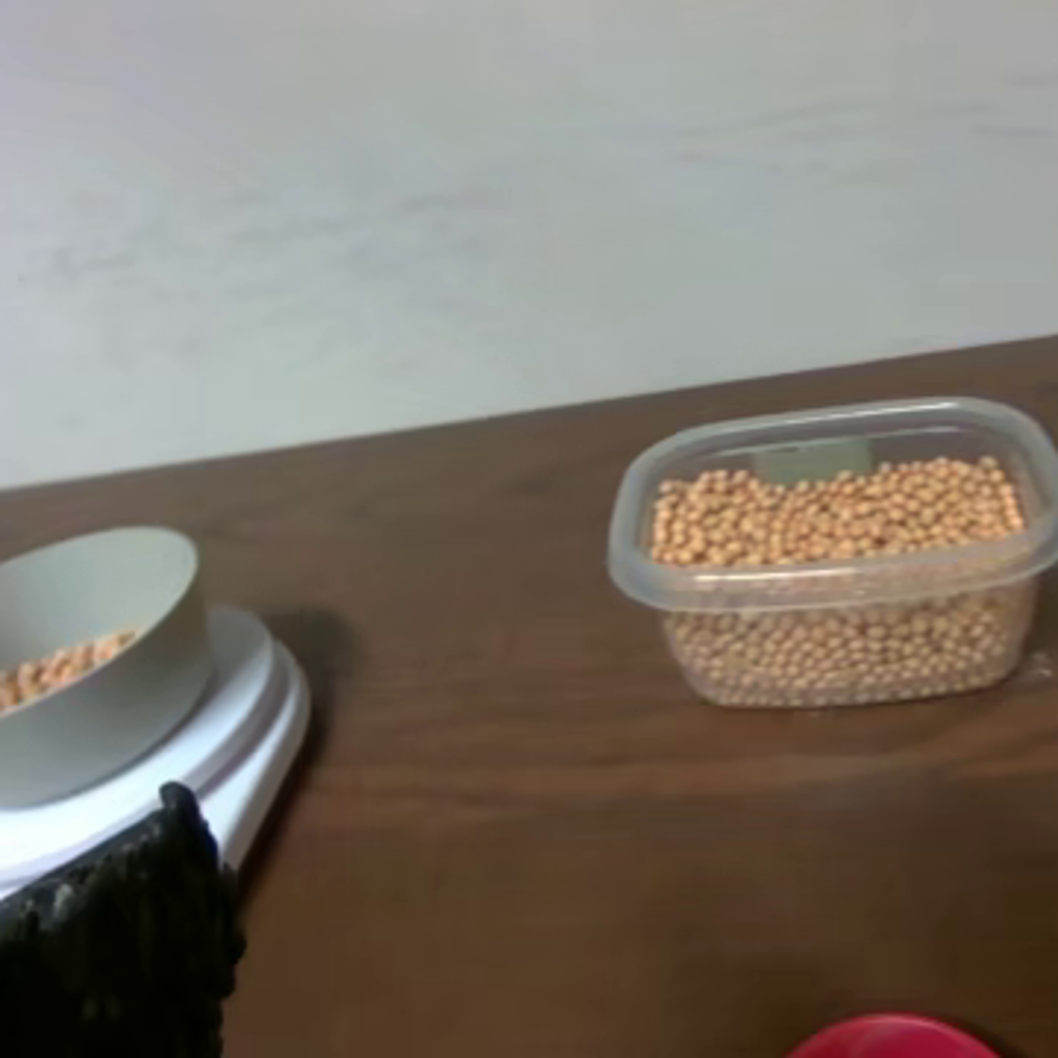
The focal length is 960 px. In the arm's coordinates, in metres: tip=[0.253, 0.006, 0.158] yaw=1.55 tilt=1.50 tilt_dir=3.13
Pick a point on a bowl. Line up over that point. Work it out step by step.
Bowl: pixel (104, 583)
Where the gripper would land: below the picture
Gap right in the picture ~ -0.249 m
Gap up in the picture ~ 0.260 m
Picture right, in the arm's axes = (cos(yaw), sin(yaw)) = (cos(1.55), sin(1.55)) = (0.021, 1.000)
Picture up, in the arm's axes = (-sin(yaw), cos(yaw)) = (-1.000, 0.021)
Move = gap right * picture right + gap up * picture up = -0.249 * (0.021, 1.000) + 0.260 * (-1.000, 0.021) = (-0.265, -0.244) m
Goal = tip + move = (0.253, 0.006) + (-0.265, -0.244) = (-0.012, -0.238) m
Length of the move = sqrt((-0.265)**2 + (-0.244)**2) = 0.360 m
Lined up before the move (within 0.02 m)? 0.360 >= 0.02, so no
